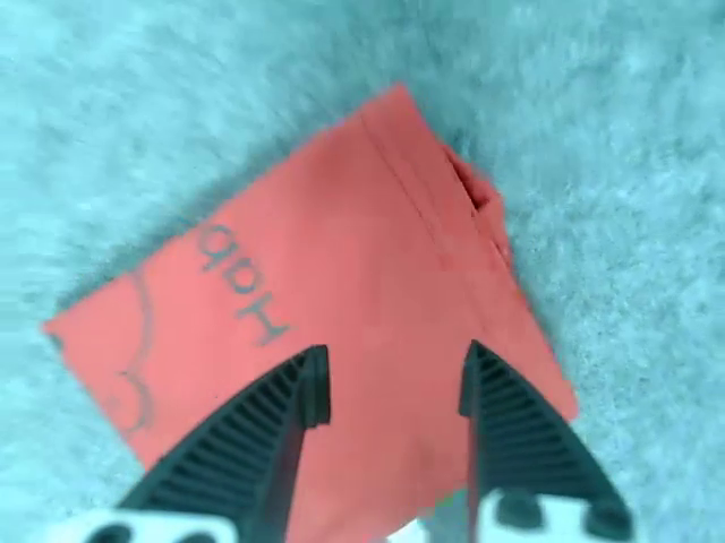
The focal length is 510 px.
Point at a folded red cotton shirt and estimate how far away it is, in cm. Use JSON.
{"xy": [374, 283], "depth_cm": 18.8}
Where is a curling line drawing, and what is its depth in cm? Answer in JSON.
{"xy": [129, 379], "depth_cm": 19.7}
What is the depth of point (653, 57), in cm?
17.4
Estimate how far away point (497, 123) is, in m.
0.182
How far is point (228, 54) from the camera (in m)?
0.178
